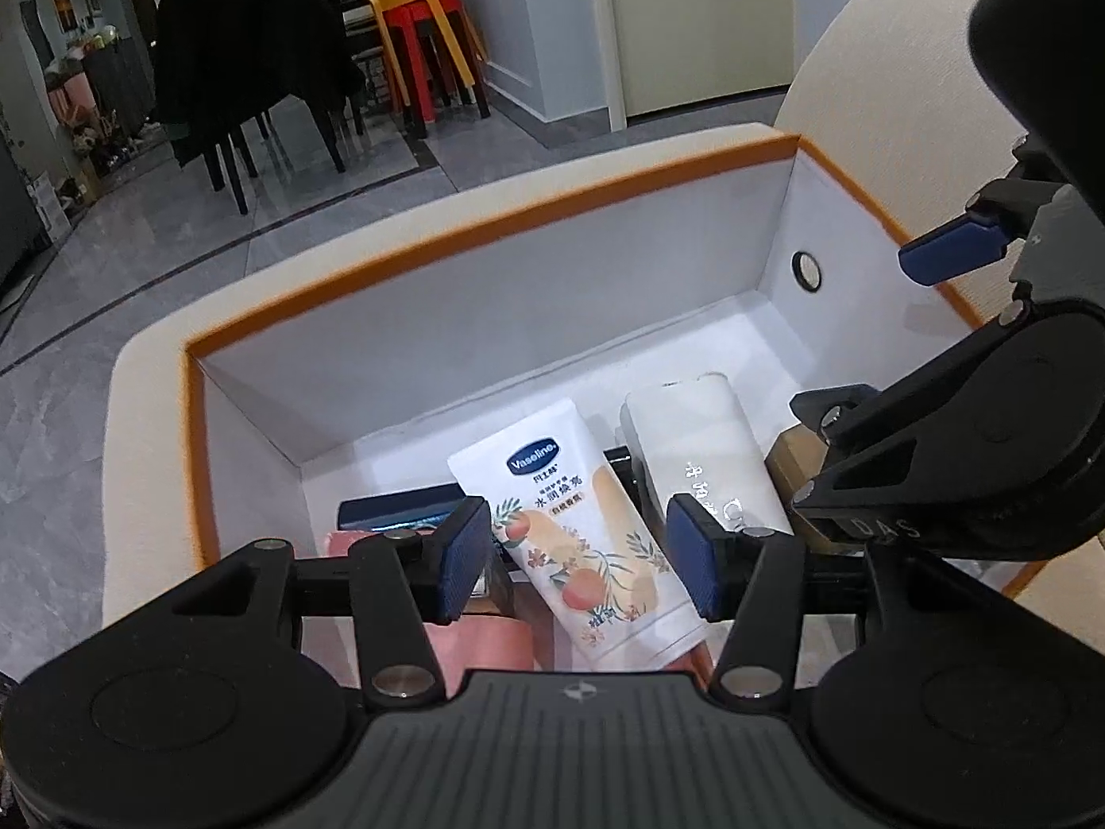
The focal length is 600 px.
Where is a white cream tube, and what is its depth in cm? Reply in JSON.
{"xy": [566, 519], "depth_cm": 22.2}
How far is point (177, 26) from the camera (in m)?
1.271
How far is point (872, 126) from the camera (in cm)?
39.2
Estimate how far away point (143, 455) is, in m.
0.317
